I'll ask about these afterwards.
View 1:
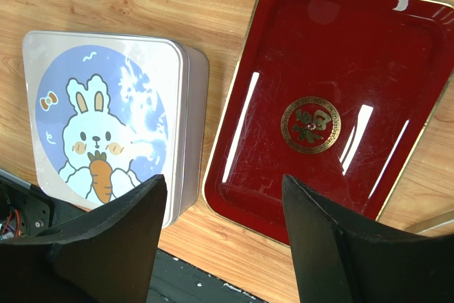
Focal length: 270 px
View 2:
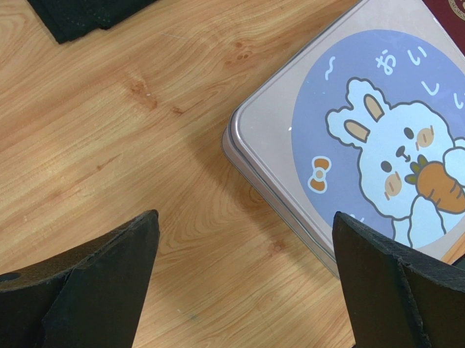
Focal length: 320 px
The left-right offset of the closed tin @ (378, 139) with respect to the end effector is 94 mm right.
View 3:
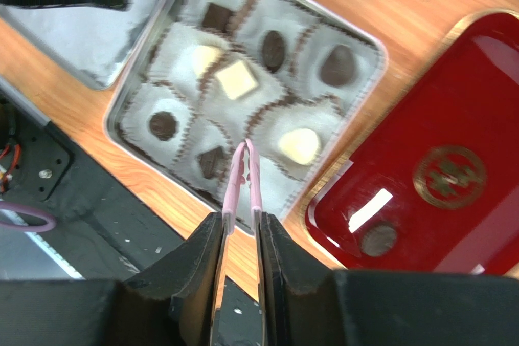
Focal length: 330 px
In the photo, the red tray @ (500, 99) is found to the right of the gripper.
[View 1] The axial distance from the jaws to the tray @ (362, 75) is 122 mm.
